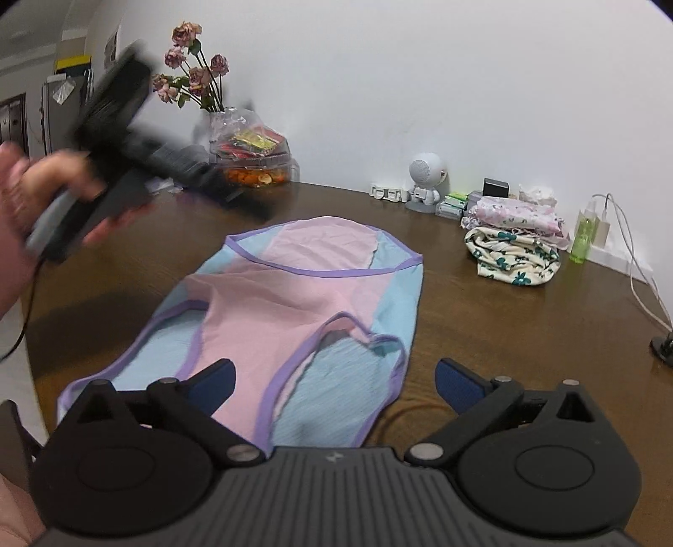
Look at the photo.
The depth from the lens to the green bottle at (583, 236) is 44.9 centimetres.
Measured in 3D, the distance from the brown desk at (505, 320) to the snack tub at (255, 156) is 76.5 centimetres.
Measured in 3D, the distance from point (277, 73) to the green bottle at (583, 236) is 93.0 centimetres.
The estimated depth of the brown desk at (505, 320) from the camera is 32.1 centimetres.
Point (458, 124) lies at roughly 59.6 centimetres from the camera.
